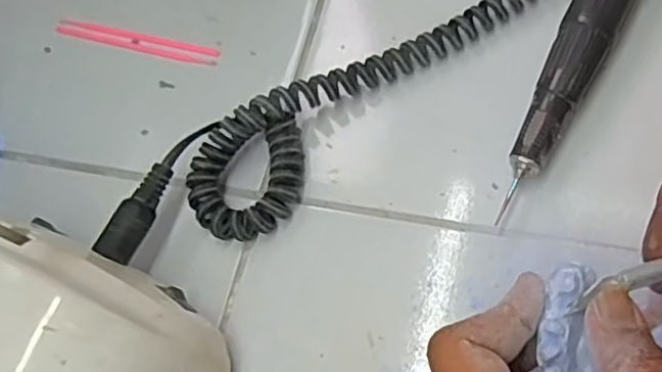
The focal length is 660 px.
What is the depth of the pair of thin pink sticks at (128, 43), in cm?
34.9
